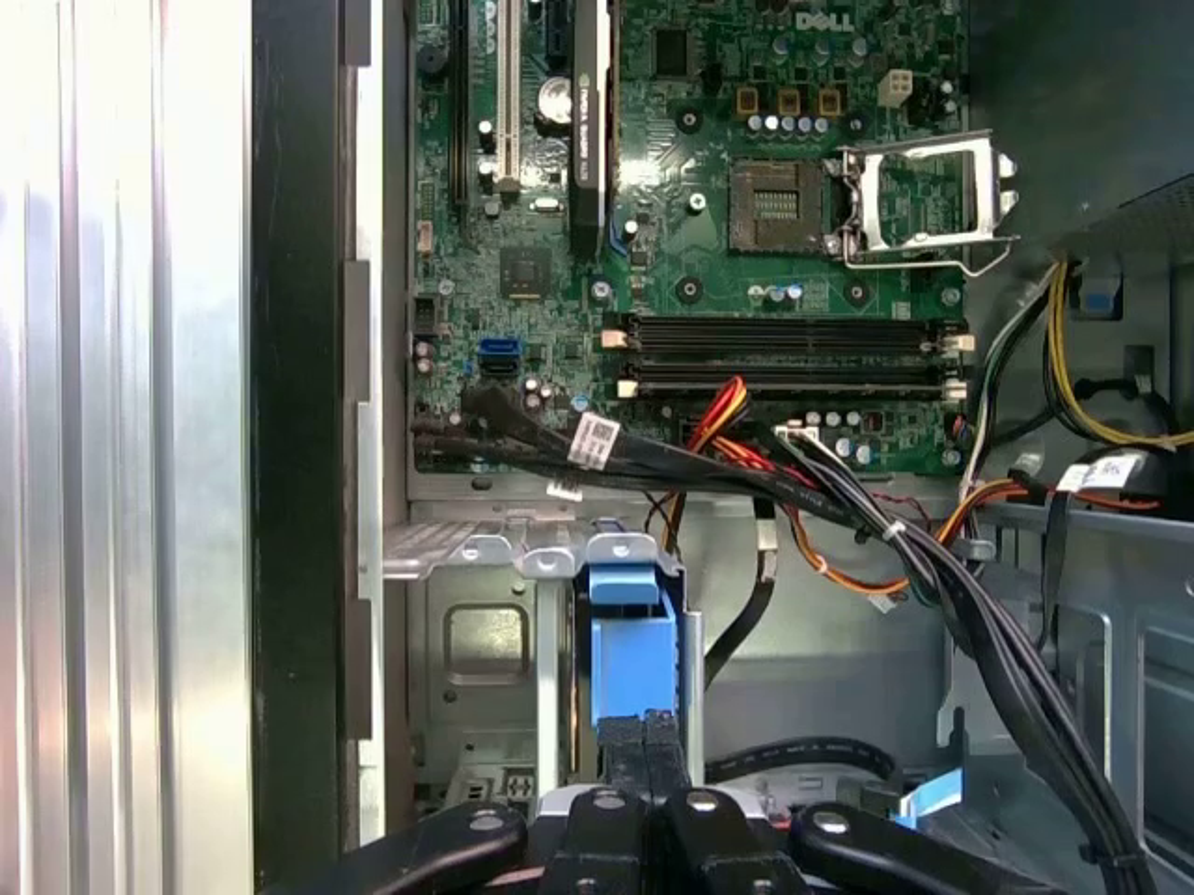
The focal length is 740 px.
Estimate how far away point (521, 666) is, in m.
0.33
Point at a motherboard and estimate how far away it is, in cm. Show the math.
Pixel: (648, 187)
Edge pixels: (413, 237), (931, 237)
Apparent size = 931 - 413 = 518 px
True size ≈ 22.2 cm
Depth = focal length × true size / apparent size = 740 × 22.2 / 518 = 31.7 cm
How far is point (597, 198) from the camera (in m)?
0.25
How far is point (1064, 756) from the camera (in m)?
0.22
